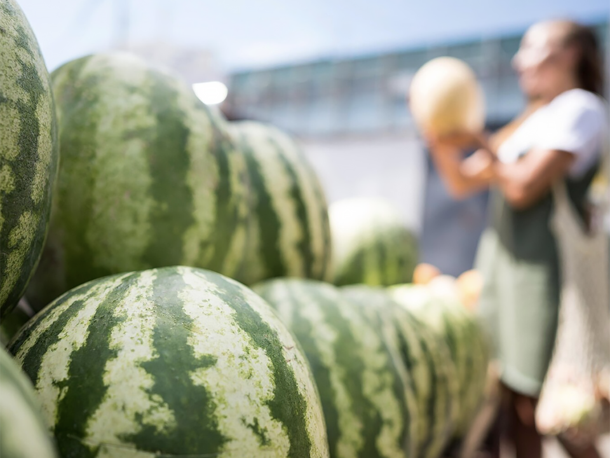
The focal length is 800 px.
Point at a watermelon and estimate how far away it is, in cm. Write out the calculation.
Location: (138, 179)
Endpoints: (128, 55), (145, 268)
Span in pixels = √((145 - 128)² + (268 - 55)²) = 214 px
True span ≈ 22.0 cm
Distance = focal length · true span / span in pixels = 800 · 22.0 / 214 = 82.2 cm
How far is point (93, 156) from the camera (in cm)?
81.3
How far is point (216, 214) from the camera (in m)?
0.846
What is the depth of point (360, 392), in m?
0.837
